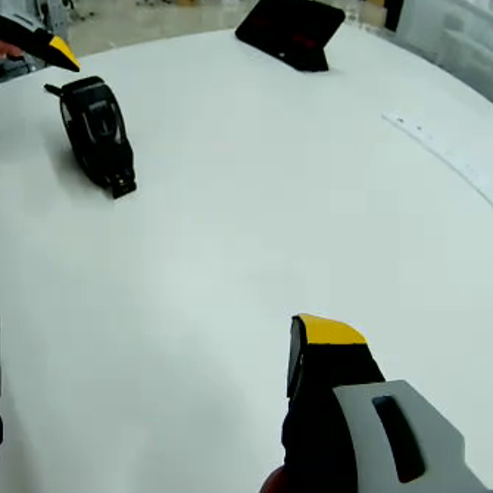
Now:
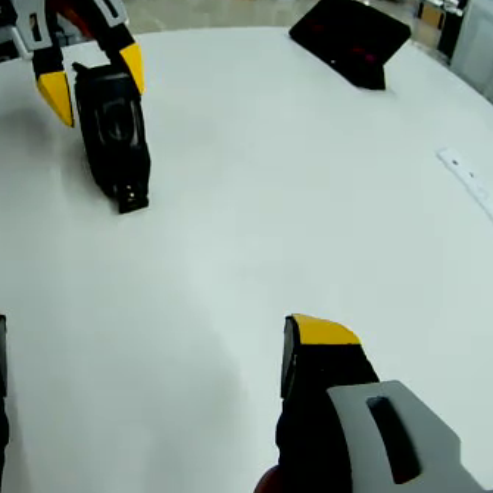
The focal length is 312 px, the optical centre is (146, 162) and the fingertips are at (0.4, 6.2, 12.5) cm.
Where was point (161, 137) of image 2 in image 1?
[136, 136]
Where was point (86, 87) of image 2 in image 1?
[70, 96]
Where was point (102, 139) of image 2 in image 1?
[91, 136]
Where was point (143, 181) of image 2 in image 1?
[130, 169]
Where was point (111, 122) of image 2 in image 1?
[98, 120]
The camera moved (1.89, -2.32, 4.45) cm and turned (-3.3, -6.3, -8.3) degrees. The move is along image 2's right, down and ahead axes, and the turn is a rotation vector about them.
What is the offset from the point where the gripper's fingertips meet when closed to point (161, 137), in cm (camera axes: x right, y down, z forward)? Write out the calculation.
Same point in image 1: (136, 136)
Lens distortion: small
Corrected for the turn = (136, 136) rotated by (3.3, 6.3, 8.3) degrees = (176, 119)
Parallax in y = 119 - 137 = -18 px
Pixels from centre = 119 - 162 = -43 px
Depth = (focal length · move down - pixels from centre · move ahead) / parallax = (312 · (-2.32) - (-43) · 4.45) / (-18) = (-723.84 - (-191.35)) / (-18) = -532.49 / (-18) = 29.6 cm
Right of the camera = (x - centre x) · depth / focal length = (161 - 146) · 29.6 / 312 = 1.4 cm
Down from the camera = (y - centre y) · depth / focal length = (137 - 162) · 29.6 / 312 = -2.4 cm
Offset = (right, down, depth) - fingertips = (1.4, -2.4, 29.6) - (0.4, 6.2, 12.5) = (1.0, -8.6, 17.1) cm
Would the fingertips close on that exact spot? no
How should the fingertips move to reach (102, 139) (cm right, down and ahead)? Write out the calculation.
Same point in image 1: (91, 136)
Lens distortion: small
Corrected for the turn = (91, 136) rotated by (3.3, 6.3, 8.3) degrees = (131, 113)
Parallax in x = 131 - 102 = 29 px
Pixels from centre = 131 - 146 = -15 px
Depth = (focal length · move right - pixels from centre · move ahead) / parallax = (312 · 1.89 - (-15) · 4.45) / 29 = (589.68 - (-66.75)) / 29 = 656.43 / 29 = 22.6 cm
Right of the camera ≈ -3.3 cm
Down from the camera ≈ -1.8 cm
Offset = (right, down, depth) - fingertips = (-3.3, -1.8, 22.6) - (0.4, 6.2, 12.5) = (-3.7, -8.0, 10.1) cm
Would the fingertips close on that exact spot? no
